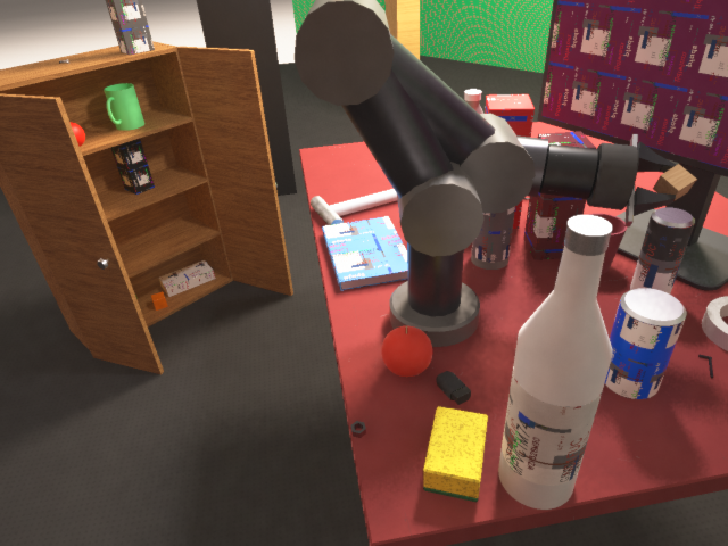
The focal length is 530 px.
- does the spot at (356, 72) exceed 40 inches in distance from the camera
- No
- which is deeper the book @ (365, 253) or the can @ (643, 341)
- In terms of distance to the camera, between the book @ (365, 253) and the can @ (643, 341) the larger belongs to the book.
- Checking: how far is the book @ (365, 253) from the spot at (180, 536)?
- The book @ (365, 253) and the spot at (180, 536) sit about 31.3 inches from each other.
- Check which of the sponge @ (455, 454) and the spot at (330, 374) is farther from the camera.
- Checking the sponge @ (455, 454) against the spot at (330, 374), the farther from the camera turns out to be the spot at (330, 374).
